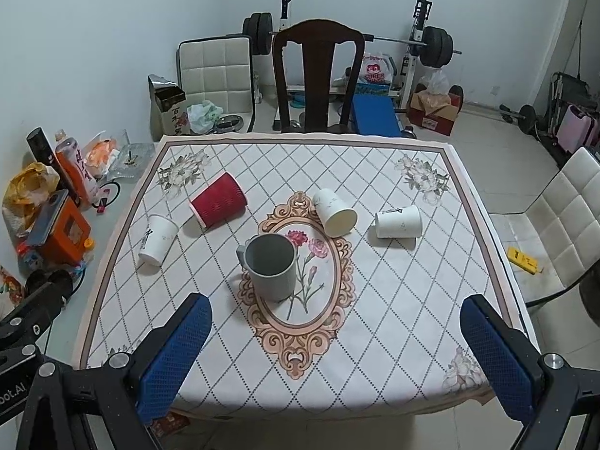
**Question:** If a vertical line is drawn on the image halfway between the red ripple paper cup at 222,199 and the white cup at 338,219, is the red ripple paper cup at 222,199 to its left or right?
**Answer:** left

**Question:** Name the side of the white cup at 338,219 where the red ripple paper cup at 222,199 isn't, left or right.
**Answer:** right

